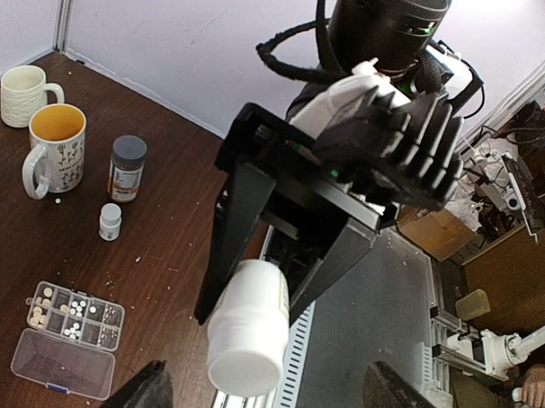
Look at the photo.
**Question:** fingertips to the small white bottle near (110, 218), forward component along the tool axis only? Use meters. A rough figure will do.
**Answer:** The small white bottle near (110, 218) is 0.29 meters ahead.

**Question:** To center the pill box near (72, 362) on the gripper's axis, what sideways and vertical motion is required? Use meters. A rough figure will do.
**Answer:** To line the gripper up with the pill box near (72, 362) in its own frame, it should move 0.25 meters to the left and 0.20 meters down.

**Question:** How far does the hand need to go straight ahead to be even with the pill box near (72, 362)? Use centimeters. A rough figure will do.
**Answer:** It's 14 centimeters.

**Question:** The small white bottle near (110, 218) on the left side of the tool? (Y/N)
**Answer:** Y.

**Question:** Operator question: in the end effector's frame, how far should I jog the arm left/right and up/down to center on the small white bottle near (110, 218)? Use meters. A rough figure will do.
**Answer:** To line the gripper up with the small white bottle near (110, 218) in its own frame, it should move 0.22 meters to the left and 0.07 meters down.

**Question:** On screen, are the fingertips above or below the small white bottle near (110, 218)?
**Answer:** In the photo, the fingertips are below the small white bottle near (110, 218).

